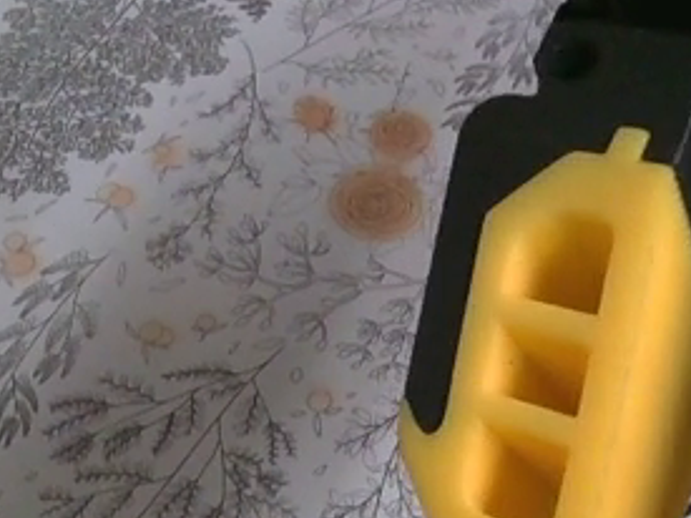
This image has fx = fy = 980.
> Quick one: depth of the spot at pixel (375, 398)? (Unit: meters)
0.365 meters
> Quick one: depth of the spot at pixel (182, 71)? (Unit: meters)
0.463 meters
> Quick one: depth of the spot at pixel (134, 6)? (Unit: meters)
0.488 meters
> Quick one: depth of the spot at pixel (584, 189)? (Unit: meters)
0.104 meters
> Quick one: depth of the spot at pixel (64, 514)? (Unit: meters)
0.336 meters
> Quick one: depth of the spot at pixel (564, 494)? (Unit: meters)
0.099 meters
